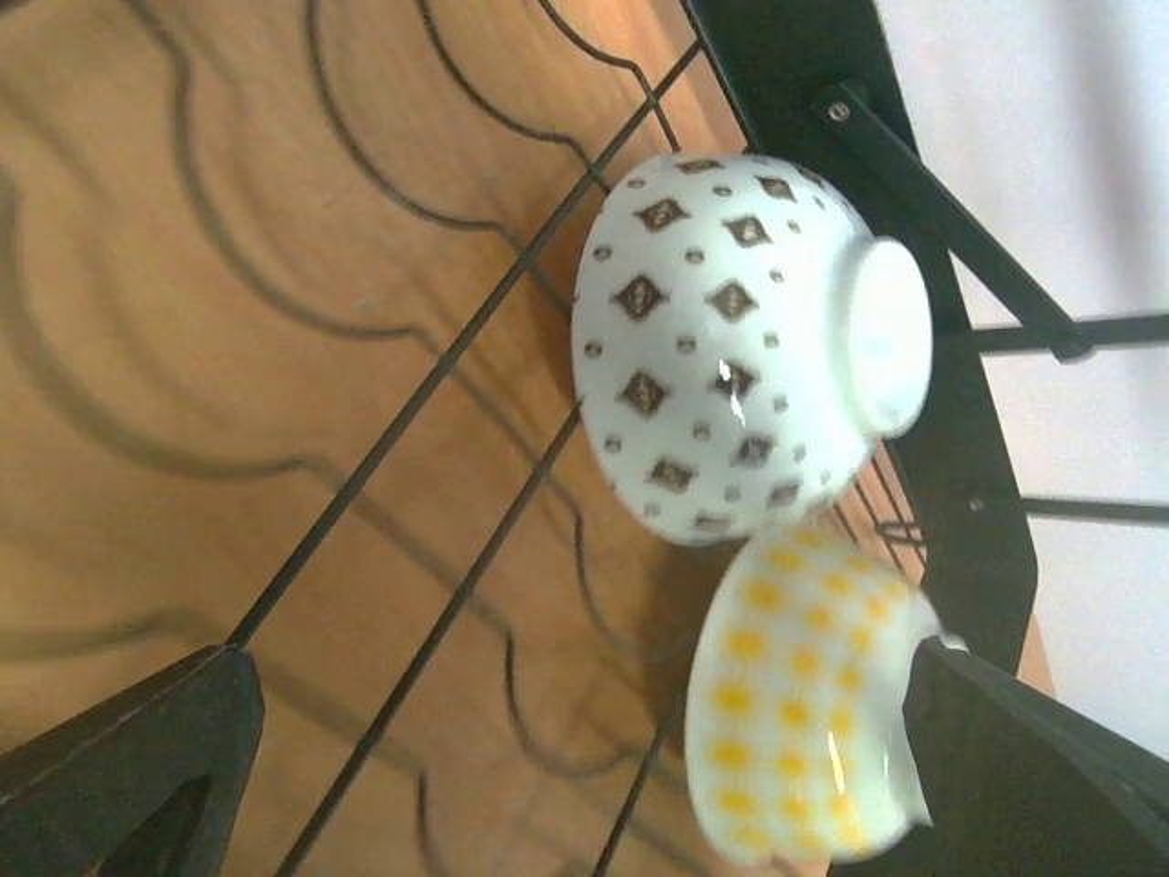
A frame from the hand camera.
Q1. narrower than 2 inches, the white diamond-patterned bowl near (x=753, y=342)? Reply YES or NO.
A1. NO

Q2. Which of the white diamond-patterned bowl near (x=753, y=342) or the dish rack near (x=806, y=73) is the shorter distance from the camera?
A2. The white diamond-patterned bowl

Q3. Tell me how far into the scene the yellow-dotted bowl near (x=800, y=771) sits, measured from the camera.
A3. 8.0 inches

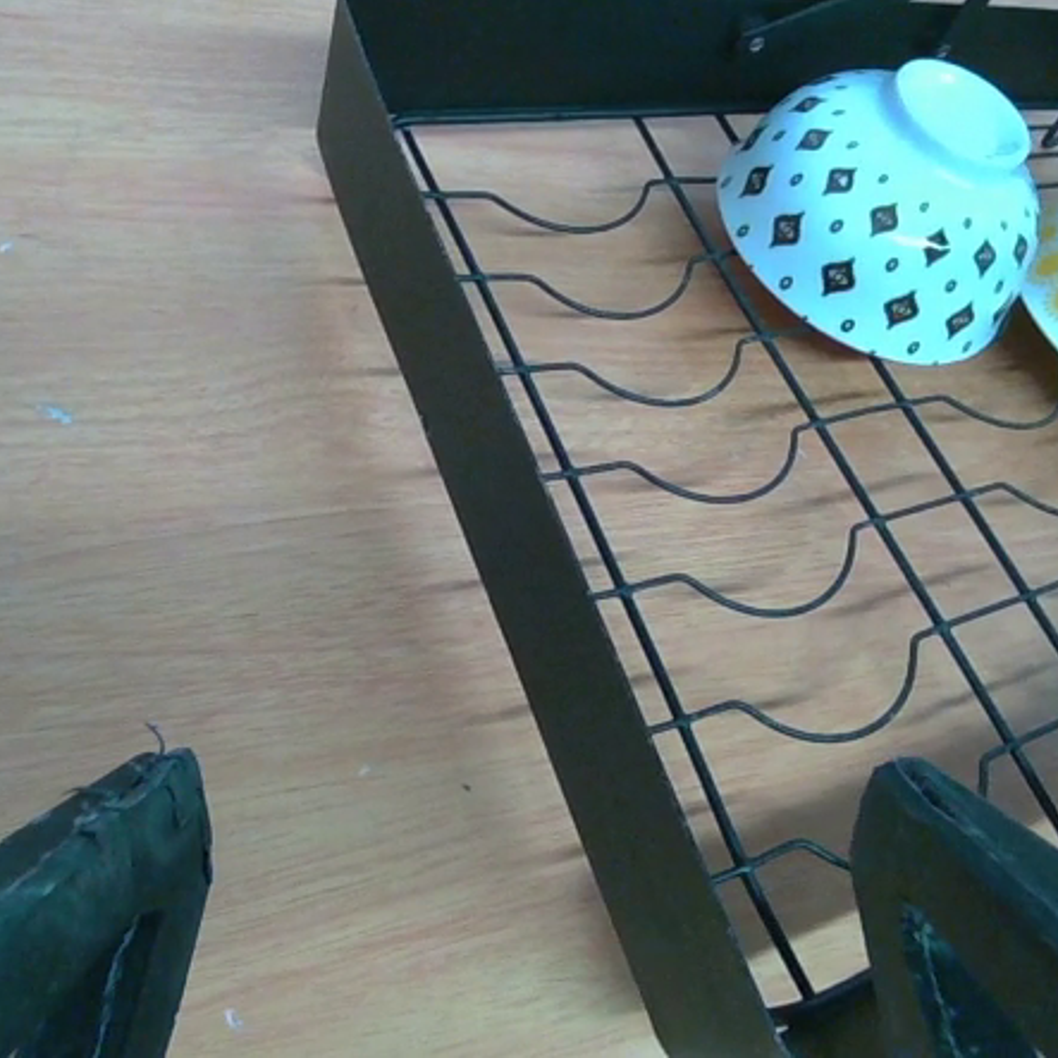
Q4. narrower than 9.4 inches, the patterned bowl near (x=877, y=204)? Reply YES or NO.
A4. YES

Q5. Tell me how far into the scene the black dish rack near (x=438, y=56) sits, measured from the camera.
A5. 11.6 inches

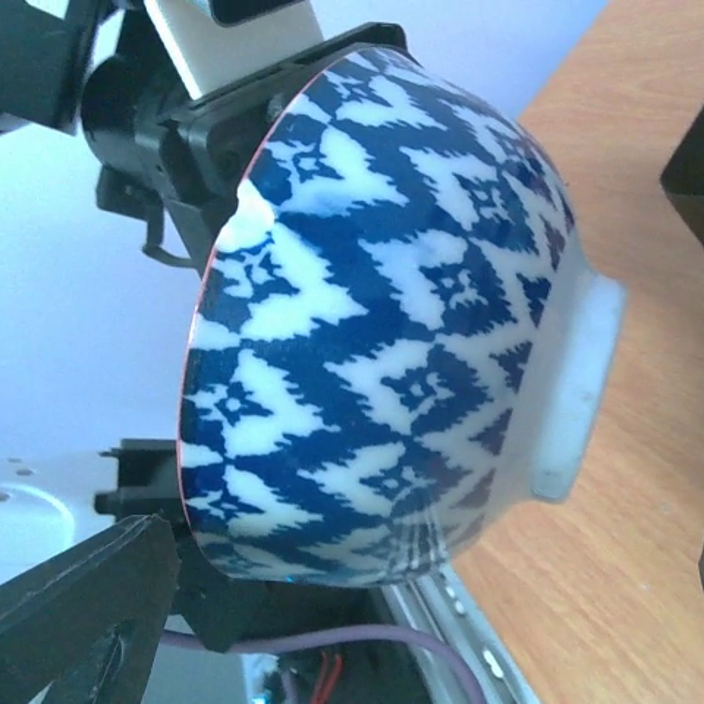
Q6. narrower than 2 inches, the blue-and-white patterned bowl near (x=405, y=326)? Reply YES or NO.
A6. NO

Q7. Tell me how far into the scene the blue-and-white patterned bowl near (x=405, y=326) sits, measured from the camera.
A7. 3.2 inches

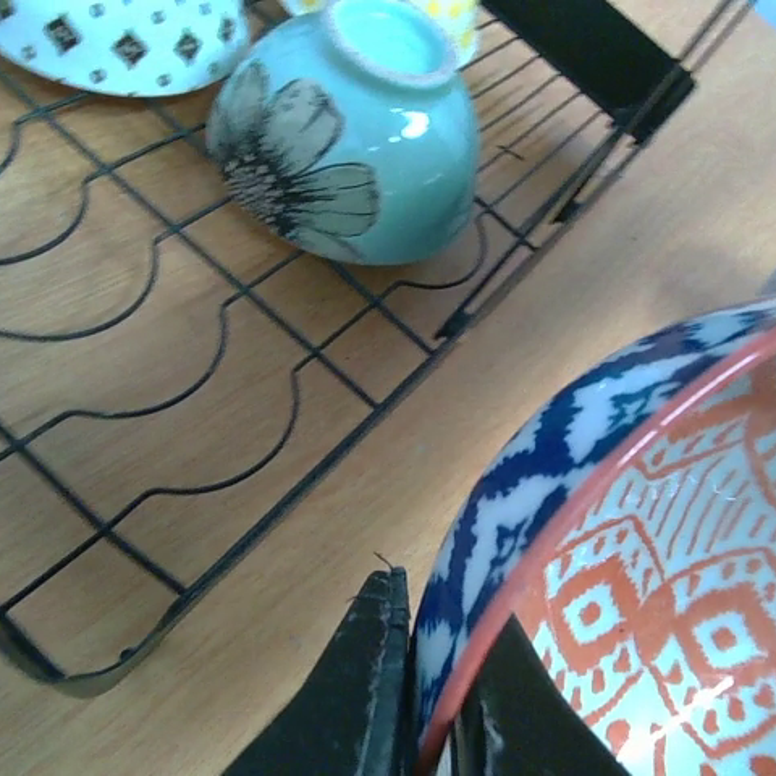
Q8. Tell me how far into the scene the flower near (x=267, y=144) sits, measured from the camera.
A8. 9.2 inches

